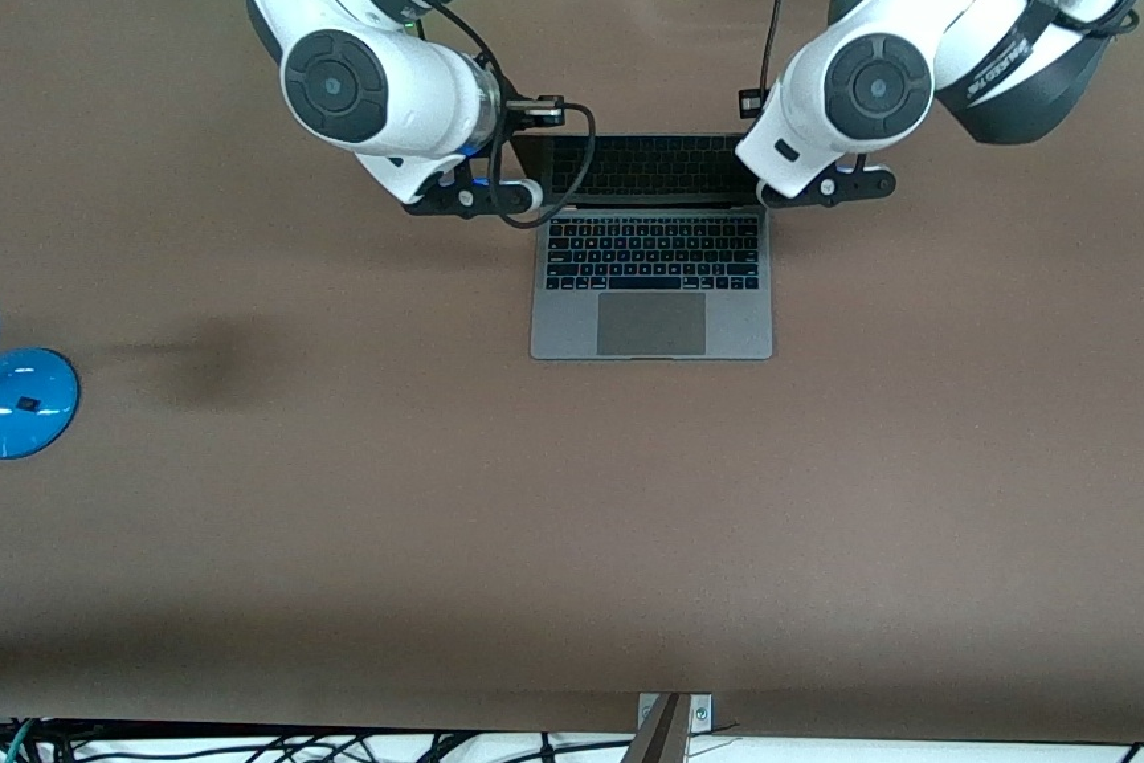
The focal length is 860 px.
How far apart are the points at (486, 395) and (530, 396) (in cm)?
5.5
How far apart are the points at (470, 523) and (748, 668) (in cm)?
36.4
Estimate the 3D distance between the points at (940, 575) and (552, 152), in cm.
72.7
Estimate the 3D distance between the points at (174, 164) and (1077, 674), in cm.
131.2
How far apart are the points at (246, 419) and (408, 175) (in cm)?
53.9
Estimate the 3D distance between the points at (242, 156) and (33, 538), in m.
0.53
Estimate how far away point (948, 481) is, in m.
1.04
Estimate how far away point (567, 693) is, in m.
0.97
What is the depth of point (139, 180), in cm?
117.1
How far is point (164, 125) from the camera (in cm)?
119.9
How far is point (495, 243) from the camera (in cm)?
114.3
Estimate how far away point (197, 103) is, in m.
1.21
